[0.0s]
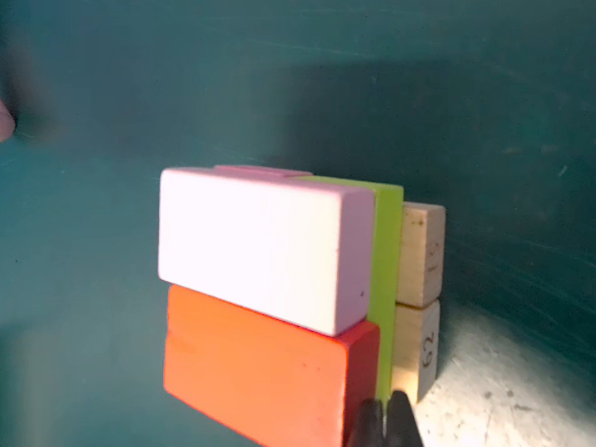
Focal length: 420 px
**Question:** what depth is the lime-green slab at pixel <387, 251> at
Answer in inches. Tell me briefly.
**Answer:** 4 inches or so.

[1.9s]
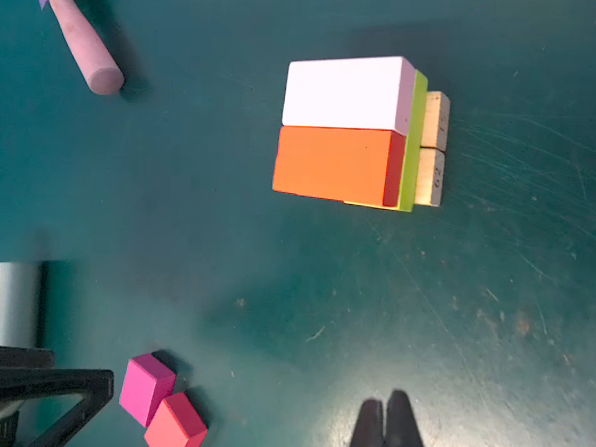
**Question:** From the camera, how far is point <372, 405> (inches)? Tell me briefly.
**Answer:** Close to 4 inches.

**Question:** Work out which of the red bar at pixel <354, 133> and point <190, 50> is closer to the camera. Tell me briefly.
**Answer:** The red bar at pixel <354, 133>.

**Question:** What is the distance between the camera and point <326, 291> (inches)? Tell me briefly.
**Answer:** About 9 inches from the camera.

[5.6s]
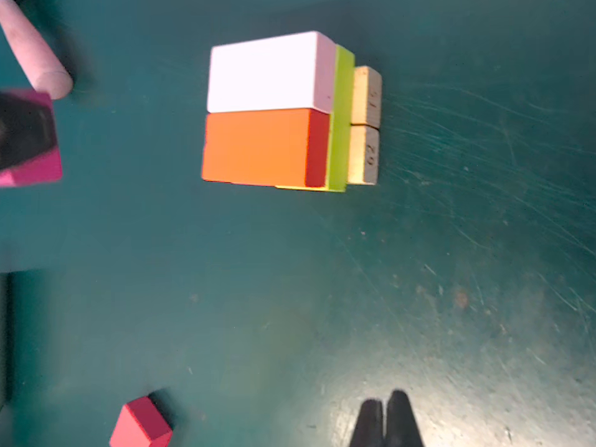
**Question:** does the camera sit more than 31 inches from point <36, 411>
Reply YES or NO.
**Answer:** NO

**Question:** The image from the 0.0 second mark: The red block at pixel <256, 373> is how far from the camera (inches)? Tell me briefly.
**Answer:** Looks like 4 inches.

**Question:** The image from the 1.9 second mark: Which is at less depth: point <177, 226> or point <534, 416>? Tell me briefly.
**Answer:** Point <534, 416> is closer to the camera.

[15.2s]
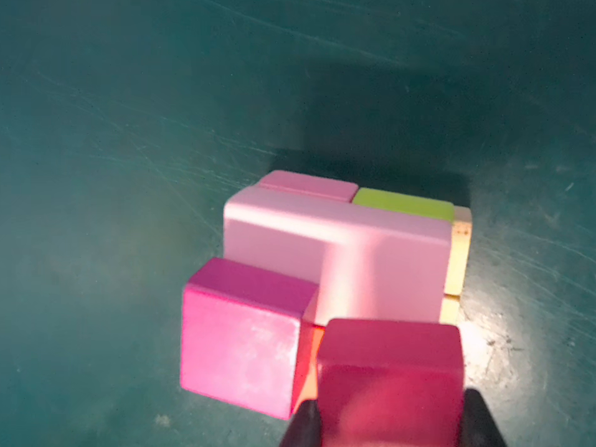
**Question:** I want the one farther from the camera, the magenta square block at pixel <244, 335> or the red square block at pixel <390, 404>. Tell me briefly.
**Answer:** The more distant is the magenta square block.

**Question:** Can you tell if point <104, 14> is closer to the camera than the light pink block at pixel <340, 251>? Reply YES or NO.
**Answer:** NO

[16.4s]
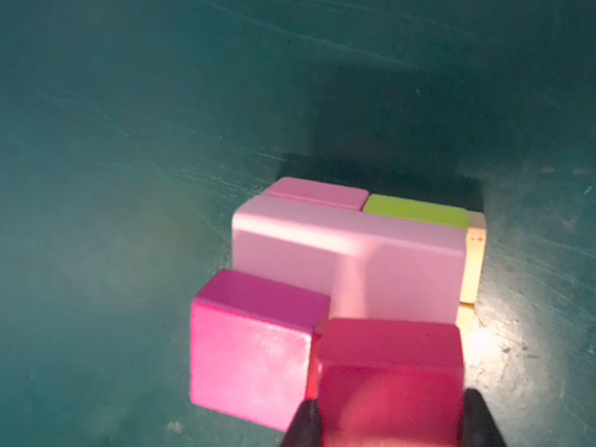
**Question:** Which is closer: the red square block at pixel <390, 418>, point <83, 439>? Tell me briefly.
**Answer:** That's the red square block at pixel <390, 418>.

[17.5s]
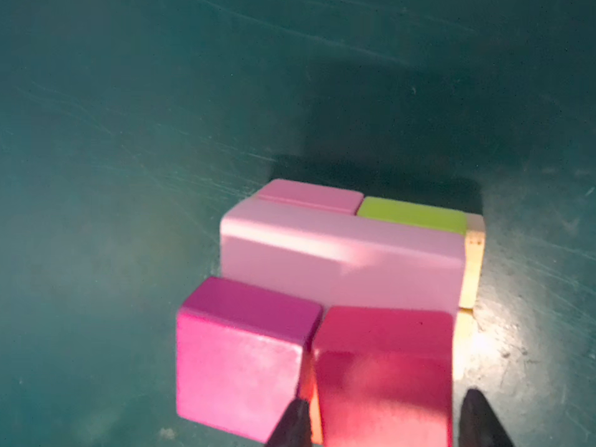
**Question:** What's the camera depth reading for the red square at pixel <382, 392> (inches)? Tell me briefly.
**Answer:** That's 4 inches.

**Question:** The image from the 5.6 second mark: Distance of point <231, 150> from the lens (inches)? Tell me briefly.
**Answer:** About 8 inches from the camera.

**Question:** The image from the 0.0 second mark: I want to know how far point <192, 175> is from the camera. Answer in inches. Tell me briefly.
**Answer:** Approximately 5 inches.

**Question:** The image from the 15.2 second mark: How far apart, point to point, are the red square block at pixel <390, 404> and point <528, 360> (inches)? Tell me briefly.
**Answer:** 4 inches

